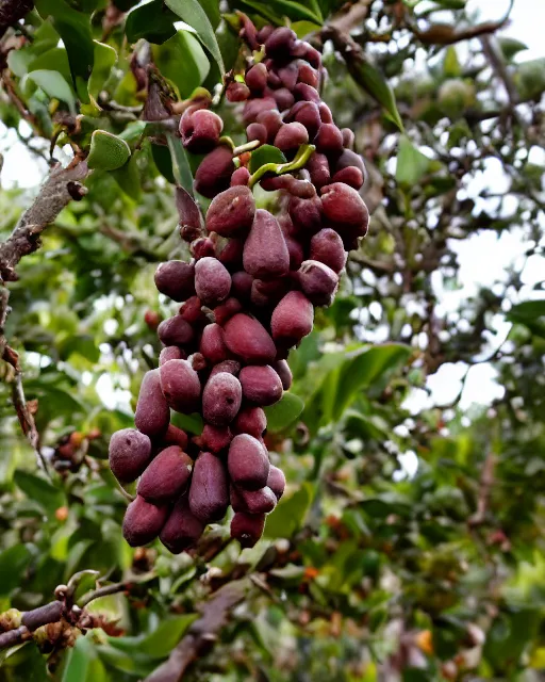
farther from lens, the dark purple fruit at (265, 248) or the dark green leaf at (283, 412) - the dark green leaf
3D dist the fruit stem at (284, 166) to the dark green leaf at (283, 412) - 11 cm
true length of the drooping fruit bunch at (242, 298) - 19 cm
the fruit stem at (284, 166) tip-to-tip length - 3 cm
